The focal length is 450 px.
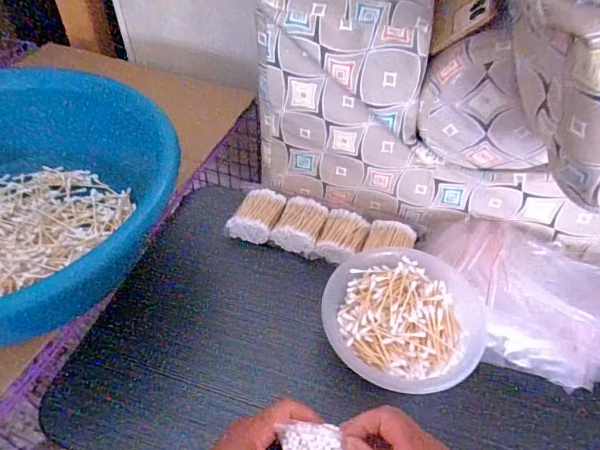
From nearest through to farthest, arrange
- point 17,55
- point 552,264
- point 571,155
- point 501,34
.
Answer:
point 571,155, point 501,34, point 552,264, point 17,55

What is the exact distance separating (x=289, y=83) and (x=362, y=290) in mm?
249

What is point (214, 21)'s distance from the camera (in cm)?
84.8

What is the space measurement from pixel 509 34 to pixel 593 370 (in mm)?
366

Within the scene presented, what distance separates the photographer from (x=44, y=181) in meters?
0.635

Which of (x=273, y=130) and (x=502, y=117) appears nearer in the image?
(x=502, y=117)

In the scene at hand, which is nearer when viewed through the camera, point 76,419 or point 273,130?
point 76,419

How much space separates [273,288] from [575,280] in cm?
36.9

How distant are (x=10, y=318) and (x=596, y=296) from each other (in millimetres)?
624

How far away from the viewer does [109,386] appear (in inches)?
20.04

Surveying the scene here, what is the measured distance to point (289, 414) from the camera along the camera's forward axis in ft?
1.305

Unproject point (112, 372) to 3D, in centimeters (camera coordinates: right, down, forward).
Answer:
(-21.3, 16.8, 51.7)

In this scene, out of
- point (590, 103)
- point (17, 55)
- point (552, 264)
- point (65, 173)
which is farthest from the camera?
point (17, 55)

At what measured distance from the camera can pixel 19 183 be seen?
628 mm

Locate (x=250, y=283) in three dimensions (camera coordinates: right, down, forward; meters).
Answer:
(-0.067, 0.079, 0.613)

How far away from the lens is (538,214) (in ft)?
1.858

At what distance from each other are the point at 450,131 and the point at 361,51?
138 millimetres

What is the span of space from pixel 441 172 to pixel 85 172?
495 mm

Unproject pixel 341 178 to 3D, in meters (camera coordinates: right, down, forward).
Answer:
(0.056, -0.062, 0.607)

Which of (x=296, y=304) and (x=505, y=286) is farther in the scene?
(x=296, y=304)

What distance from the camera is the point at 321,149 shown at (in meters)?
0.580

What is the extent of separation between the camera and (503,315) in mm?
518

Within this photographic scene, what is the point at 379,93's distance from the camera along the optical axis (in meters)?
0.480
